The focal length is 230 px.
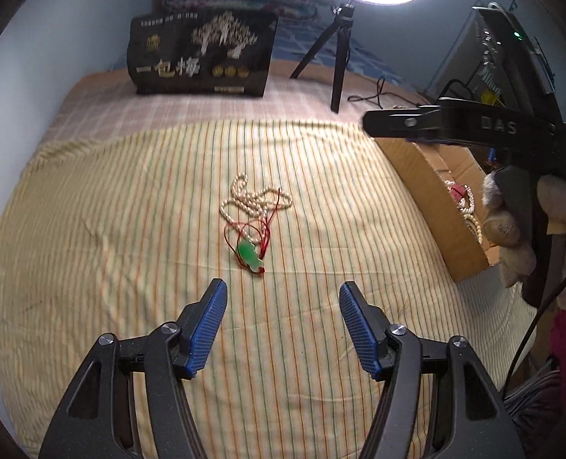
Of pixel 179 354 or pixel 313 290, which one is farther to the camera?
pixel 313 290

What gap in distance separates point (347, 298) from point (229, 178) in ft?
0.588

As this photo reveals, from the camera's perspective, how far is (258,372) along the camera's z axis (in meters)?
0.155

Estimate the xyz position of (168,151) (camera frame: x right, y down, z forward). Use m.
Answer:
(-0.134, -0.092, 0.231)

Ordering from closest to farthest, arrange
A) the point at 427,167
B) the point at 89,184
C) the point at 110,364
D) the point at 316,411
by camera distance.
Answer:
the point at 110,364, the point at 316,411, the point at 89,184, the point at 427,167

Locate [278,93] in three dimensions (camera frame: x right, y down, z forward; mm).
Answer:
(-7, -233, 341)

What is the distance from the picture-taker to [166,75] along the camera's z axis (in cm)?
26.1

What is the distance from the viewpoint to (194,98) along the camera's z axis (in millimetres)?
291

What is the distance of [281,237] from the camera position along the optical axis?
213mm

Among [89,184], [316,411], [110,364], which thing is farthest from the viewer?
[89,184]

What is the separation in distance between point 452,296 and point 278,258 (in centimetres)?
22.7

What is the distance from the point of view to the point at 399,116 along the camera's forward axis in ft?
0.374

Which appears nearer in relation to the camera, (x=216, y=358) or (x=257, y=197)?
(x=216, y=358)

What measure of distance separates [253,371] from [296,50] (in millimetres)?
778

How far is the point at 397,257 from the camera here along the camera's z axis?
228 millimetres

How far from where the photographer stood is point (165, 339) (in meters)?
0.067

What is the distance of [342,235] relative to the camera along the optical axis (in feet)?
0.738

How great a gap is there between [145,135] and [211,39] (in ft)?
0.570

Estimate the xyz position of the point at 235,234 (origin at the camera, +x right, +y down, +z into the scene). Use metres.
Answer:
(-0.043, 0.005, 0.205)

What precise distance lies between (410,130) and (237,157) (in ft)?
0.616

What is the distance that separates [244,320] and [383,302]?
132mm

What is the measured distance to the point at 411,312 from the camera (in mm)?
202

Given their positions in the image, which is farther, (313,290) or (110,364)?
(313,290)
